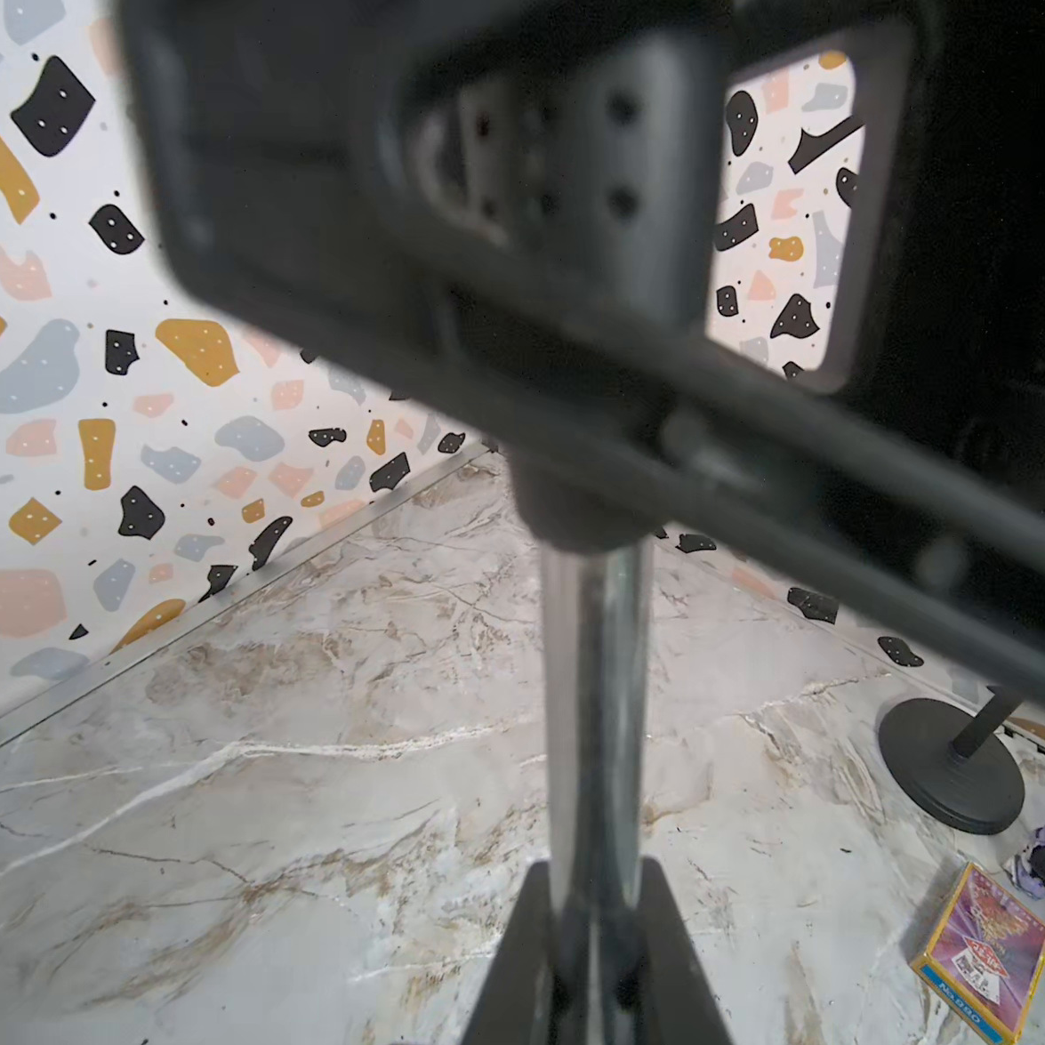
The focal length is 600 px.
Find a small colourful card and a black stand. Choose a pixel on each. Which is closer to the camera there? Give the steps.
Small colourful card: at (986, 951), depth: about 39.1 cm
Black stand: at (944, 755), depth: about 50.3 cm
Compare the depths: 39.1 < 50.3
Closer: small colourful card
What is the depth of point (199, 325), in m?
0.440
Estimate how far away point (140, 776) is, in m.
0.399
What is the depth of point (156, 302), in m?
0.409
